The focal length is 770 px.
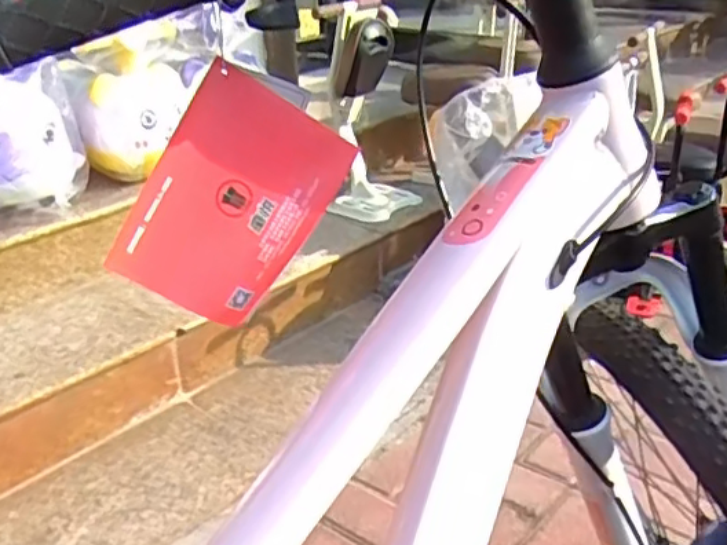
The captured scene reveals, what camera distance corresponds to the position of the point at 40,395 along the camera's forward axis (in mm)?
1205

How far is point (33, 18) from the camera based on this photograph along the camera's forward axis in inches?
15.31

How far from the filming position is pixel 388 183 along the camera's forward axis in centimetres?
193.8

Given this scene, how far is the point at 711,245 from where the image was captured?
21.50 inches

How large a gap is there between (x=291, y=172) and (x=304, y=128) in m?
0.027

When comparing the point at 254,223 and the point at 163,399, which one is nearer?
the point at 254,223

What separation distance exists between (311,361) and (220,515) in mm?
430

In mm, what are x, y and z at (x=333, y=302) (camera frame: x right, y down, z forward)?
(-66, 66, 1717)

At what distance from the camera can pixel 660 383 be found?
1.825 feet

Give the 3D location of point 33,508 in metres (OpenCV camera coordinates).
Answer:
(-0.511, 0.366, 1.193)

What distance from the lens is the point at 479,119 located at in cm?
152.7

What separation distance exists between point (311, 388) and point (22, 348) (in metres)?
0.523

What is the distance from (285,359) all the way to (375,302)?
303mm

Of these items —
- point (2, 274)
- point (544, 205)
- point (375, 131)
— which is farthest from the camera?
point (375, 131)

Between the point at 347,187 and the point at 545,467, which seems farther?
the point at 347,187

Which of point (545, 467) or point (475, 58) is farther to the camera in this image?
point (475, 58)

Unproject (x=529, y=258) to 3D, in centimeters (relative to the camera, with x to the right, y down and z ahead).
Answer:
(9.2, -0.8, 42.9)

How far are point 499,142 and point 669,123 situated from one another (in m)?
0.577

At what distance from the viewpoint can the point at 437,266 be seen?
1.328ft

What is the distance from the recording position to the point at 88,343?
4.465 ft

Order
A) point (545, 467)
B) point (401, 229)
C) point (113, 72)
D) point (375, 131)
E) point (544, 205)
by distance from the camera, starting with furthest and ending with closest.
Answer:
point (375, 131) > point (401, 229) > point (113, 72) > point (545, 467) > point (544, 205)

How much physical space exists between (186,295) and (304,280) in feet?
3.905

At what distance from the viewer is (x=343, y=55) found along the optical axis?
5.761 ft
